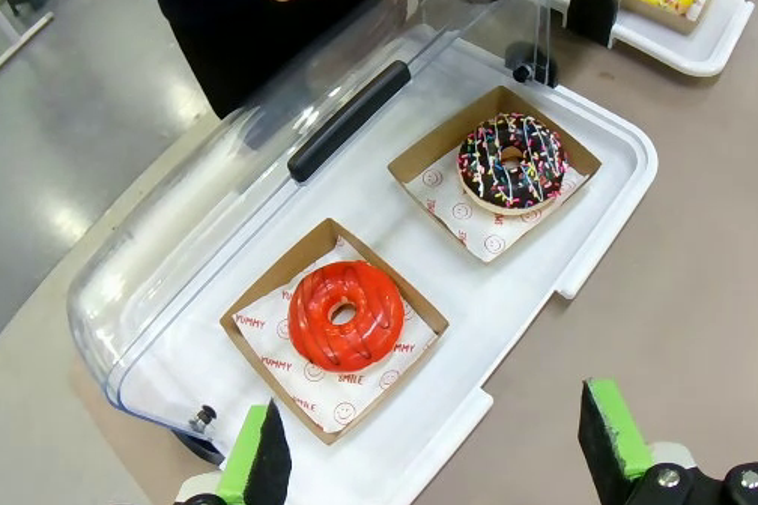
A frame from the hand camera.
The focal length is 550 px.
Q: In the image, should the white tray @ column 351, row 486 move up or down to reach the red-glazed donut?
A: up
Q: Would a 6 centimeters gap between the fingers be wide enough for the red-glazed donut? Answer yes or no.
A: no
